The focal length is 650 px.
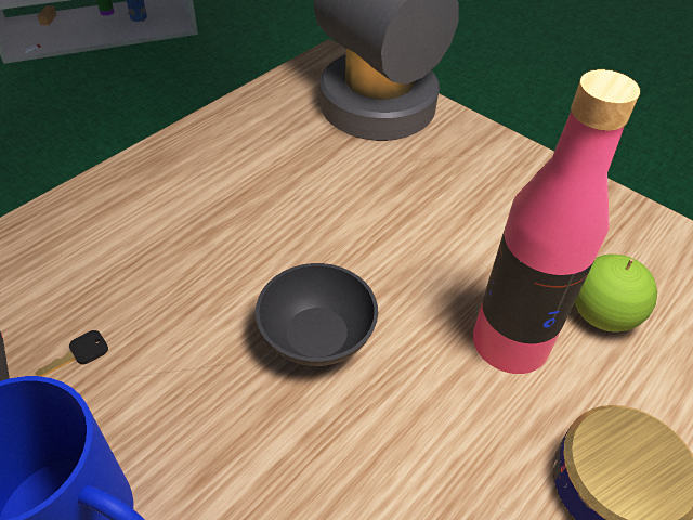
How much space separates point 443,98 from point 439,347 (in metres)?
0.336

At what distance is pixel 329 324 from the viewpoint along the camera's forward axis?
50.9 centimetres

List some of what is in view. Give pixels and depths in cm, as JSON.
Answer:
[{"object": "key", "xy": [79, 352], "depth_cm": 48.5}, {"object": "bottle", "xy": [554, 231], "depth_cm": 38.2}, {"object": "bowl", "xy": [316, 313], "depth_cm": 51.5}]

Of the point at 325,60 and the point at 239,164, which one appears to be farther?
the point at 325,60

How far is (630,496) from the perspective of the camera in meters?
0.393

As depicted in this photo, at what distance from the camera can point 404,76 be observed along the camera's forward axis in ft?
2.048

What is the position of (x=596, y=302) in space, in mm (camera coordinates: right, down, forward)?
(188, 32, 488)

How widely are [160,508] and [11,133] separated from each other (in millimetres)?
1572

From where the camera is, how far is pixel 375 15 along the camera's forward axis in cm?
57.8

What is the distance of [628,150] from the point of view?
1738mm

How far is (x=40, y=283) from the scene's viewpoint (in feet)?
1.746

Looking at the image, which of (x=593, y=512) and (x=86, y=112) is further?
(x=86, y=112)

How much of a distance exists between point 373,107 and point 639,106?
1501 mm

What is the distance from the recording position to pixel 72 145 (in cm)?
167.6

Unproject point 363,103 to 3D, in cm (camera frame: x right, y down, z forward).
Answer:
(1.7, -15.8, 65.4)

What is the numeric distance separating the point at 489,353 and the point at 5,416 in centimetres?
32.4

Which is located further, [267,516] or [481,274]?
[481,274]

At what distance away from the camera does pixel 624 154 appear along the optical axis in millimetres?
1725
